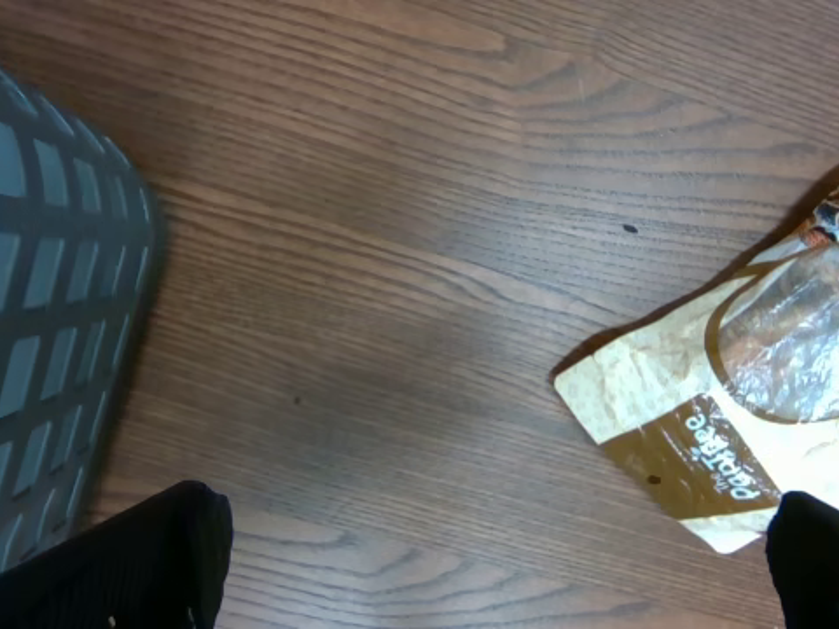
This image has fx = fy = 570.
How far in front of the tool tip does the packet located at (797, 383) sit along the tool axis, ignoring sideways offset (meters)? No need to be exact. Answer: approx. 0.17m
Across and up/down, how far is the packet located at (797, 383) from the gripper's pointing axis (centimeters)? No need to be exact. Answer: 15cm to the right, then 8cm down
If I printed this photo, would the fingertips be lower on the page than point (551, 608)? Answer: no
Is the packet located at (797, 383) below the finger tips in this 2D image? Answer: no
